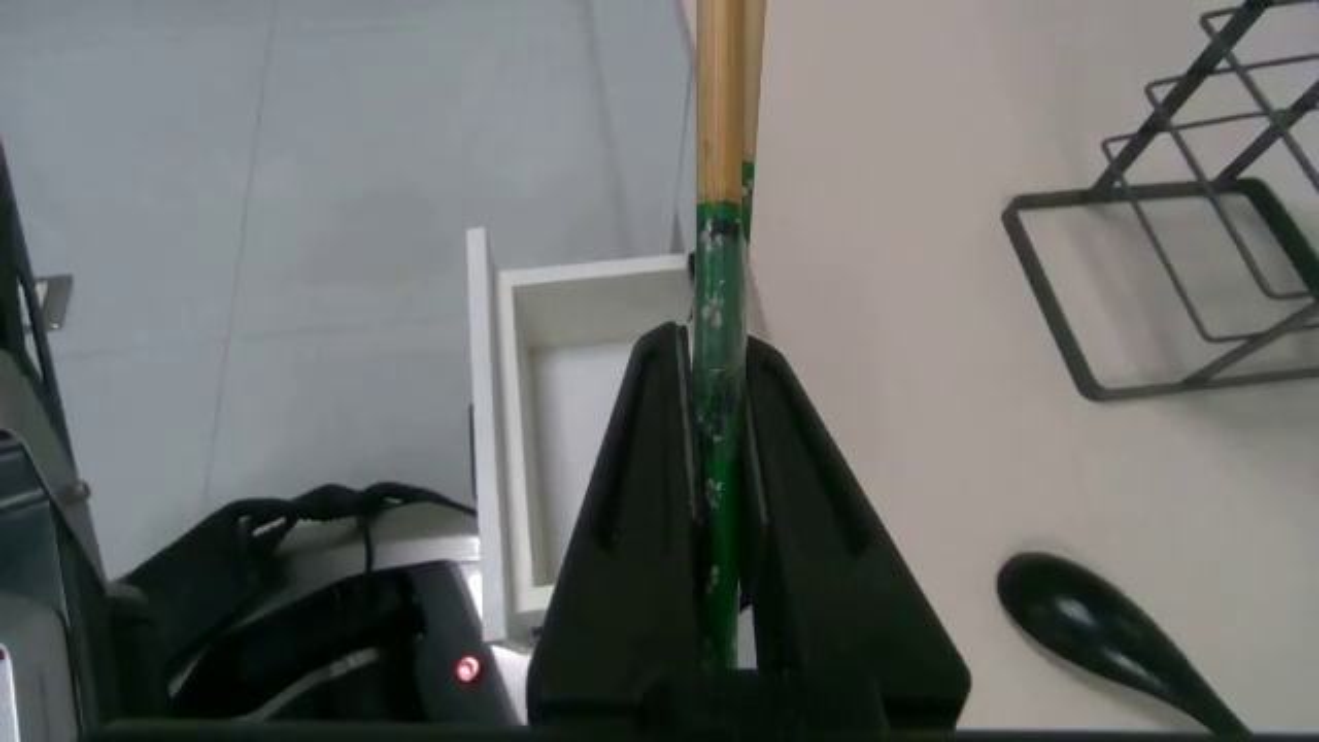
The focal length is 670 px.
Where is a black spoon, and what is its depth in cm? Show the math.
Position in the image: (1105, 633)
Endpoints: (1107, 679), (1145, 613)
Size in the image = sqrt((1145 - 1107)^2 + (679 - 613)^2) = 76 px
True size ≈ 3.1 cm
Depth = focal length * true size / size in the image = 670 * 3.1 / 76 = 27.3 cm
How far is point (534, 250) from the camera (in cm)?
123.1
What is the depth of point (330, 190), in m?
1.304
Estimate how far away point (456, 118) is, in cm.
137.5
